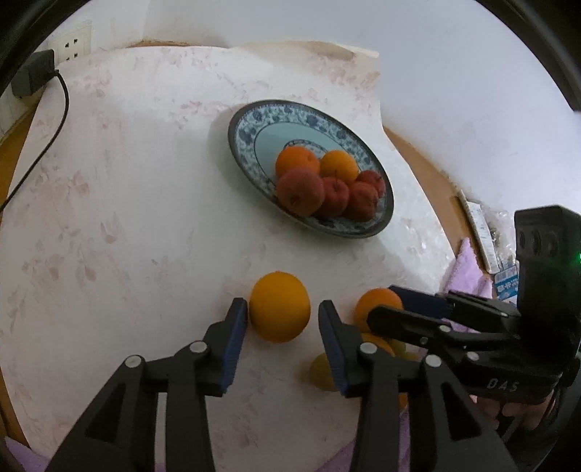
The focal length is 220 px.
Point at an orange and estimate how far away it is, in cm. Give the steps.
Location: (279, 305)
Endpoints: (279, 271), (279, 342)
Apparent size = 342 - 271 = 71 px
Actual size ≈ 3.8 cm
Distance = focal length * actual size / apparent size = 220 * 3.8 / 71 = 11.8 cm
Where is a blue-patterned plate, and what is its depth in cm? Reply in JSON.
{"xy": [265, 126], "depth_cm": 20.0}
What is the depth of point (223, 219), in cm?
14.9
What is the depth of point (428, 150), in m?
0.39
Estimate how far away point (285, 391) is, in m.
0.12
